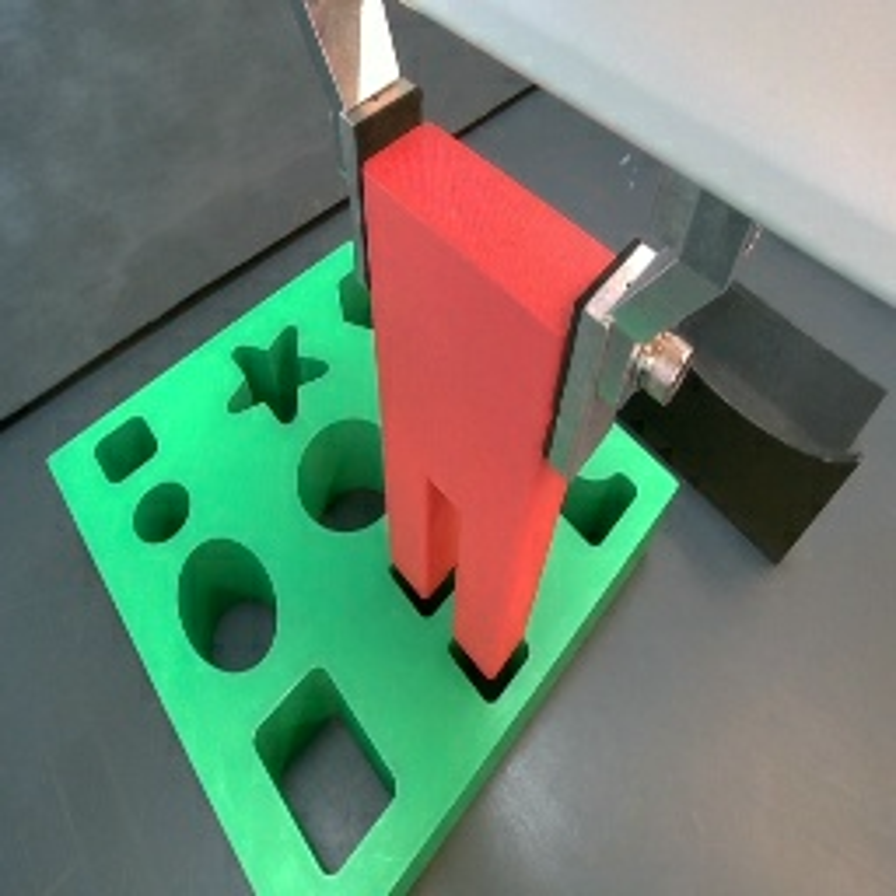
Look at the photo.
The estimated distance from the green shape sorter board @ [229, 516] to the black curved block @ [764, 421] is 12.8 inches.
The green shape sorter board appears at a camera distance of 10.5 inches.
